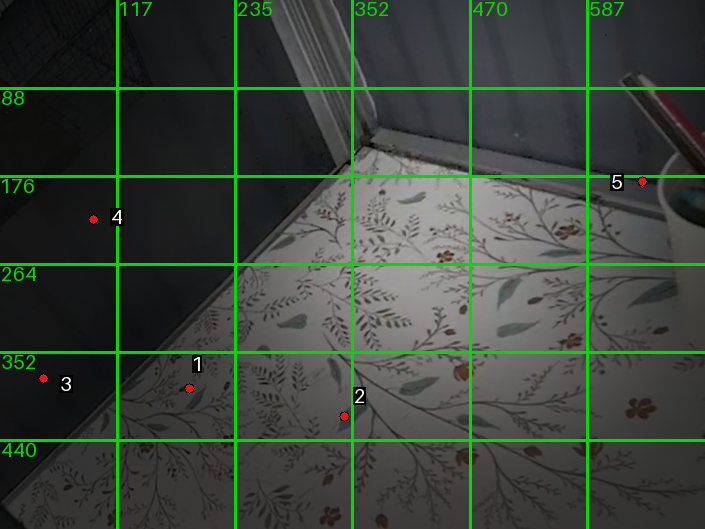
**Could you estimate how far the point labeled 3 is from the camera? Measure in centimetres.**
~76.2 cm.

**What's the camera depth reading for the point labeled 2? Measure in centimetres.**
~64.6 cm.

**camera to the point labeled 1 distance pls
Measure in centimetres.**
~73.1 cm.

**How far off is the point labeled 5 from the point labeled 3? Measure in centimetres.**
~58.5 cm.

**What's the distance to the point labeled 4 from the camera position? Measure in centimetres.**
~75.1 cm.

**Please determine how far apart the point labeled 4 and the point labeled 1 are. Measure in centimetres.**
~19.9 cm.

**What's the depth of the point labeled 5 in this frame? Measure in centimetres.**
~74.3 cm.

